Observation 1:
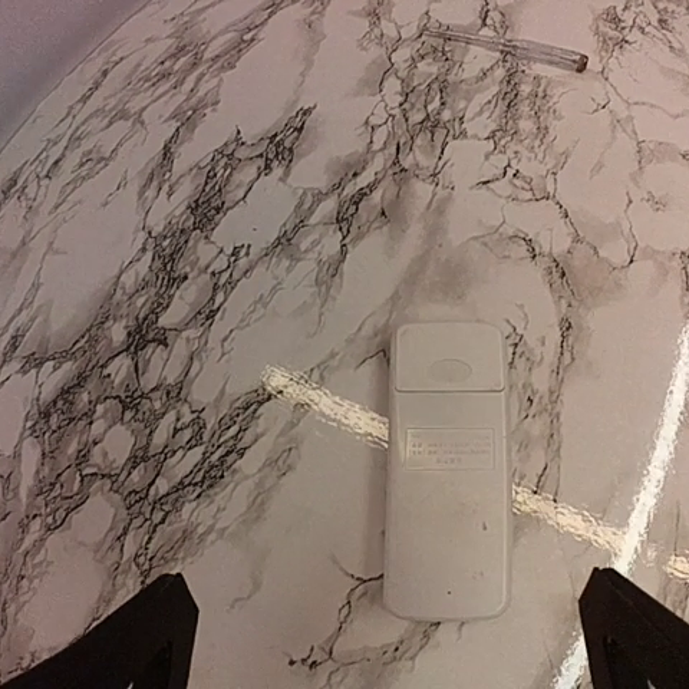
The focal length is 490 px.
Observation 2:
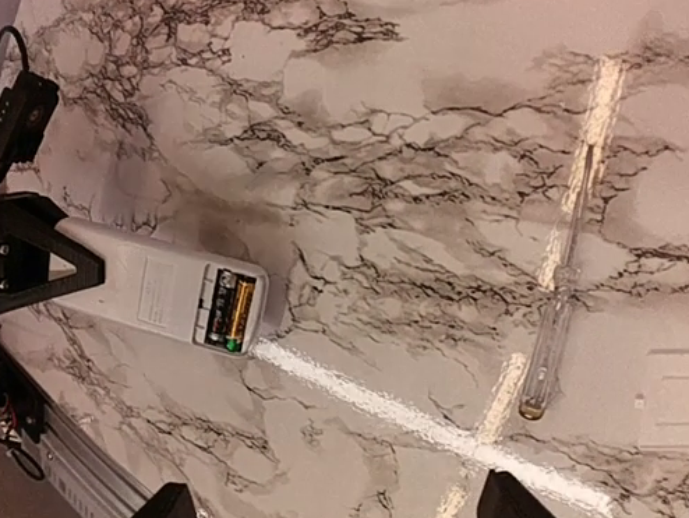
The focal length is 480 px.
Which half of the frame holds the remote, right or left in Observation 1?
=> right
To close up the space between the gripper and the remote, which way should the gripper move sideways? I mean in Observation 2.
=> left
